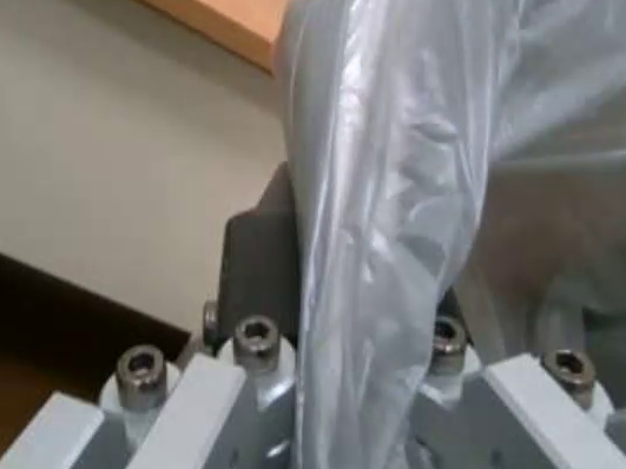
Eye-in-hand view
[INFO] the spot at (98,358) depth from viewpoint: 65.3 centimetres.
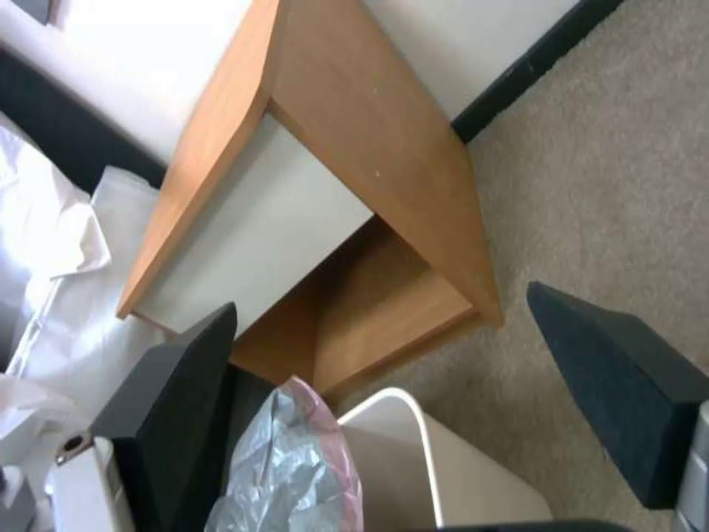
[INFO] the spot at (564,499) depth from viewpoint: 45.2 centimetres.
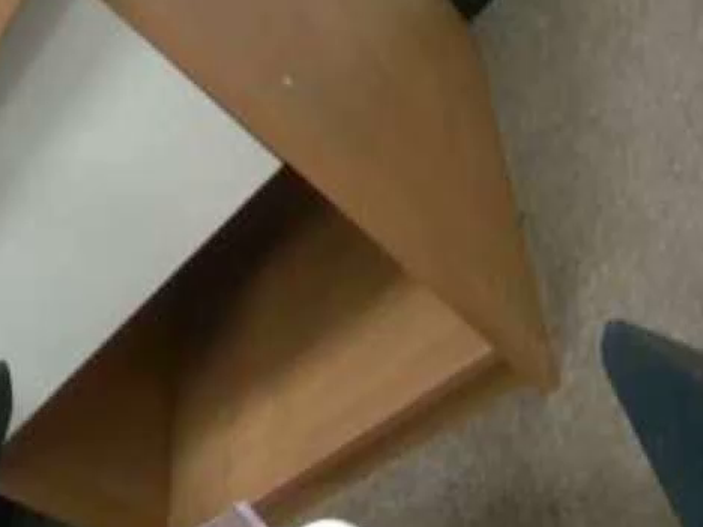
[INFO] the spot at (589,125) depth from viewpoint: 65.2 centimetres.
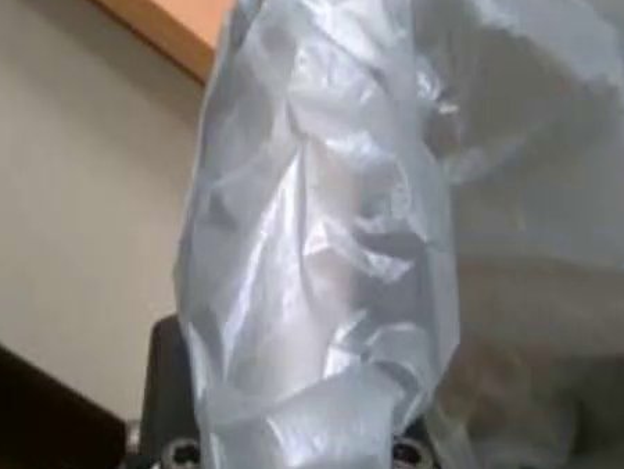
[INFO] the spot at (50,181) depth from viewpoint: 31.7 centimetres.
